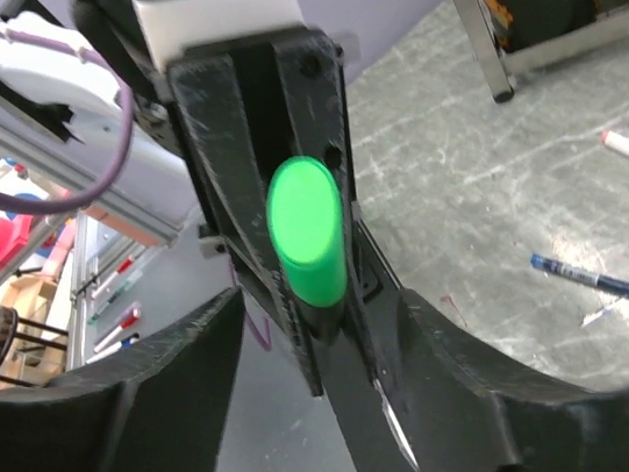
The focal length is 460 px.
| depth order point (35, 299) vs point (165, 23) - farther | point (35, 299) |
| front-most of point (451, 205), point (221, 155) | point (221, 155) |
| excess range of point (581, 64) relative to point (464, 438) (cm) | 40.7 |
